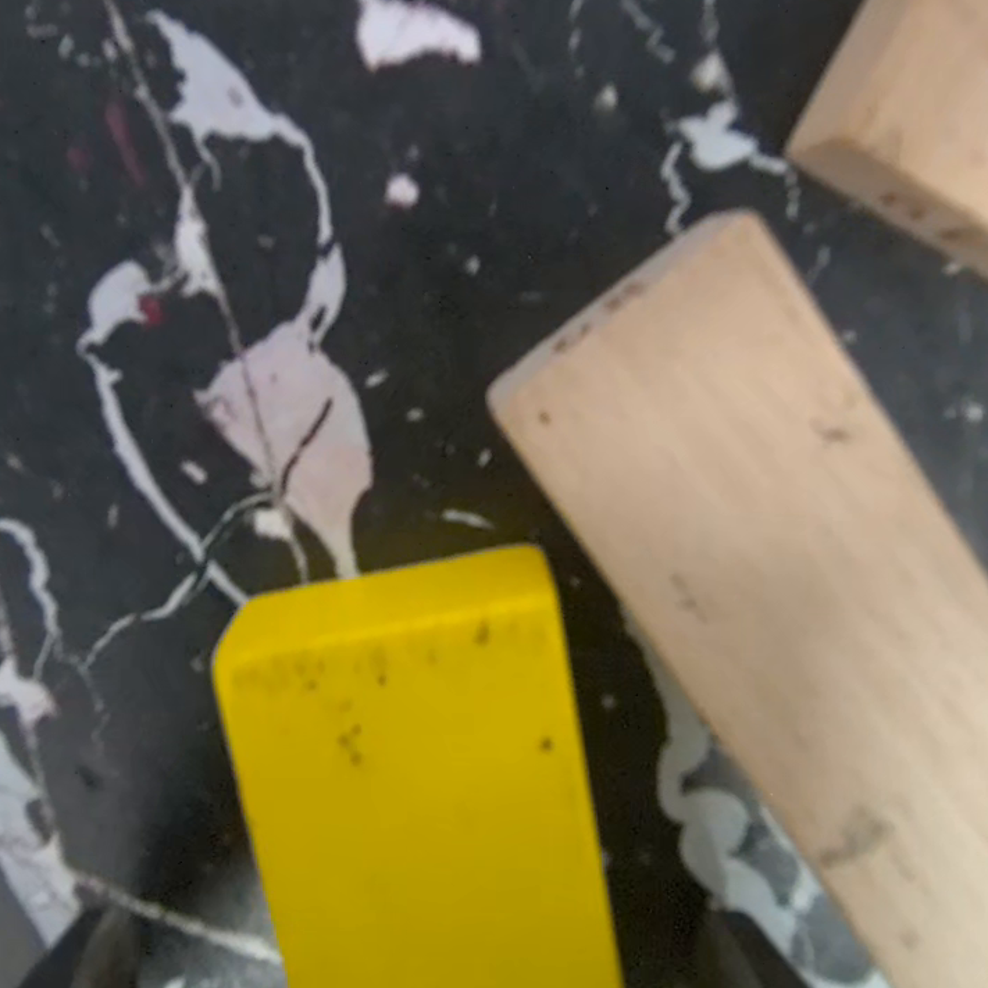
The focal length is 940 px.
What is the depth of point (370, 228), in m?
0.086
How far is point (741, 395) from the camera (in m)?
0.071
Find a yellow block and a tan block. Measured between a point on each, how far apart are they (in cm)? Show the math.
Yellow block: pixel (403, 720), depth ~ 7.2 cm
Tan block: pixel (851, 694), depth ~ 7.4 cm
Gap across the image ~ 3.6 cm
Depth gap = 7.4 - 7.2 = 0.2 cm
Distance = sqrt(gap across the image**2 + depth gap**2) = sqrt(3.6**2 + 0.2**2) = 3.6 cm
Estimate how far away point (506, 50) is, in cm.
8.3
